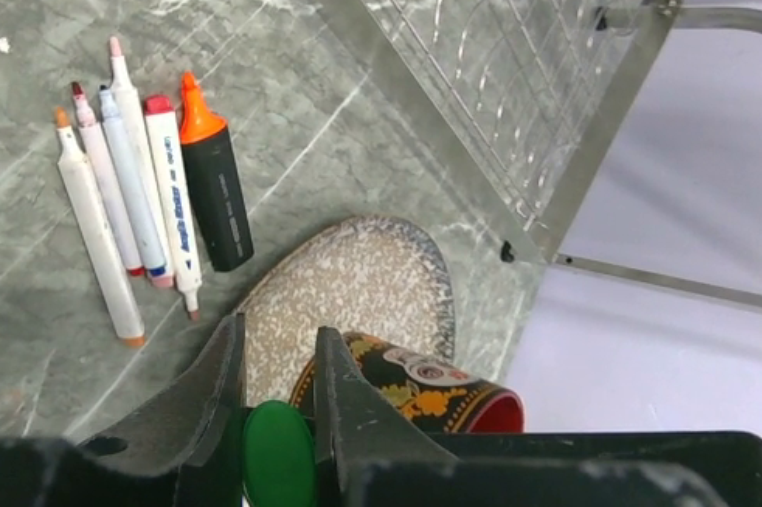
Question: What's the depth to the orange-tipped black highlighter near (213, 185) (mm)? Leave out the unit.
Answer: 289

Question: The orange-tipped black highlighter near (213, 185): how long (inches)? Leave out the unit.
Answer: 3.9

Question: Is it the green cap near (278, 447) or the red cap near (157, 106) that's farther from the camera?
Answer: red cap

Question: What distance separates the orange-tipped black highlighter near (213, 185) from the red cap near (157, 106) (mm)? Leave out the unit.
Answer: 46

